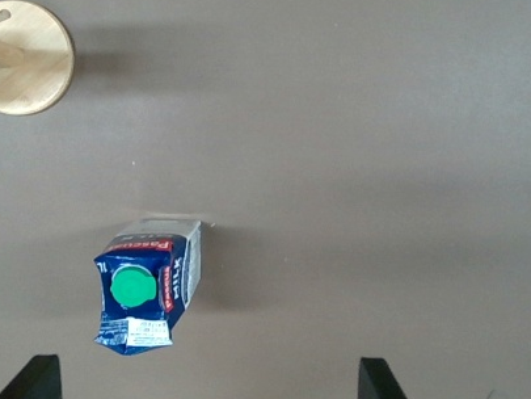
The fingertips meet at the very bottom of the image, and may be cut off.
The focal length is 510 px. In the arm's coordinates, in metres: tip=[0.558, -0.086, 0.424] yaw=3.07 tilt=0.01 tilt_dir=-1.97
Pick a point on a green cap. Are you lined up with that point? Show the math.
Green cap: at (134, 288)
Spot straight below the gripper: (231, 222)
Error right in the picture ~ -0.073 m
Error up in the picture ~ -0.025 m
Picture right, in the arm's axes = (cos(yaw), sin(yaw)) = (cos(3.07), sin(3.07)) = (-0.997, 0.072)
Picture up, in the arm's axes = (-sin(yaw), cos(yaw)) = (-0.072, -0.997)
Move = error right * picture right + error up * picture up = -0.073 * (-0.997, 0.072) + (-0.025) * (-0.072, -0.997) = (0.075, 0.020) m
Target = tip + move = (0.558, -0.086) + (0.075, 0.020) = (0.633, -0.066) m
Distance to move = sqrt(0.075**2 + 0.020**2) = 0.078 m
Lined up (within 0.02 m)? 0.078 >= 0.02, so no
